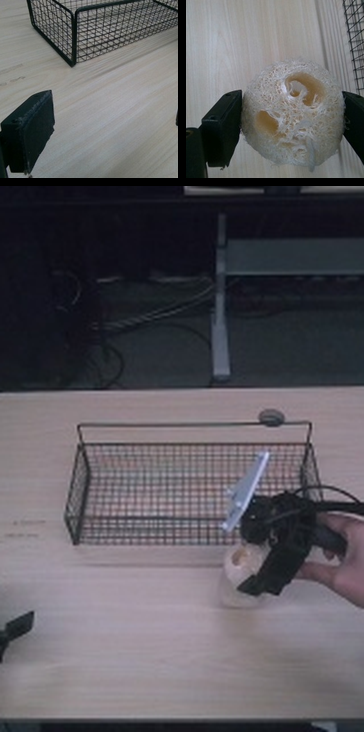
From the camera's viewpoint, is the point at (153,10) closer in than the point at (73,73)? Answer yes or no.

no

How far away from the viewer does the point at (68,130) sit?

17.2 cm

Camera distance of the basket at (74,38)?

21.0 cm

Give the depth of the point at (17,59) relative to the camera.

25.0 cm

